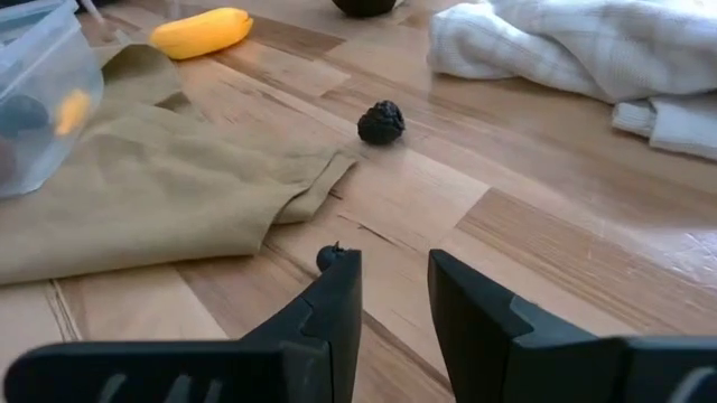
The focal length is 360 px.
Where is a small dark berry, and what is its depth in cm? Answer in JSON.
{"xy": [382, 124], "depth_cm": 20.4}
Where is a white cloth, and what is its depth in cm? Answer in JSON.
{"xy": [621, 50], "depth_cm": 18.3}
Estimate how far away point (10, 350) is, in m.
0.16
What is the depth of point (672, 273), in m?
0.14
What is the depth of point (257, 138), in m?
0.23
